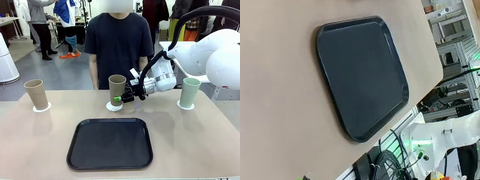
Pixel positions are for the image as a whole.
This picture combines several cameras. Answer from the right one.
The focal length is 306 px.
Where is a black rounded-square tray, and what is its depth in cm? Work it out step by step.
Pixel: (362, 77)
Edges: (344, 21), (381, 126)
Span in pixels = √((381 − 344)² + (126 − 21)²) = 111 px
Real span ≈ 26.7 cm
Depth = focal length × real span ÷ span in pixels = 306 × 26.7 ÷ 111 = 73.6 cm
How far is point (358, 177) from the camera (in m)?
0.865
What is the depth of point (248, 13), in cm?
46.9
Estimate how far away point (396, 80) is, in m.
0.866
